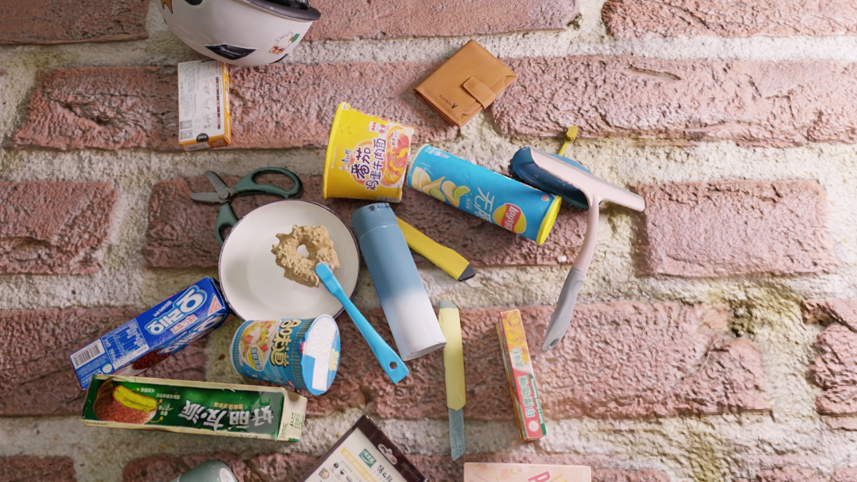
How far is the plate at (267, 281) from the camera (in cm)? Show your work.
Opposite edges: (218, 261), (360, 261)
Physical size across the line of sight ≈ 19.8 cm
Apparent size = 360 - 218 = 142 px
Focal length ≈ 610 px
Distance = focal length * physical size / apparent size = 610 * 19.8 / 142 = 85.1 cm
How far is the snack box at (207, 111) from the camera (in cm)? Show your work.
Opposite edges: (201, 60), (205, 148)
Physical size across the line of sight ≈ 14.0 cm
Apparent size = sqrt((205 - 201)^2 + (148 - 60)^2) = 88 px
Distance = focal length * physical size / apparent size = 610 * 14.0 / 88 = 97.0 cm
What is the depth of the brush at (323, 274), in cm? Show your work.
Opposite edges: (302, 226), (393, 382)
Physical size across the line of sight ≈ 23.6 cm
Apparent size = sqrt((393 - 302)^2 + (382 - 226)^2) = 181 px
Distance = focal length * physical size / apparent size = 610 * 23.6 / 181 = 79.5 cm
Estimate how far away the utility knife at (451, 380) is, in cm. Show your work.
Opposite edges: (447, 300), (462, 455)
Physical size across the line of sight ≈ 20.6 cm
Apparent size = sqrt((462 - 447)^2 + (455 - 300)^2) = 156 px
Distance = focal length * physical size / apparent size = 610 * 20.6 / 156 = 80.6 cm
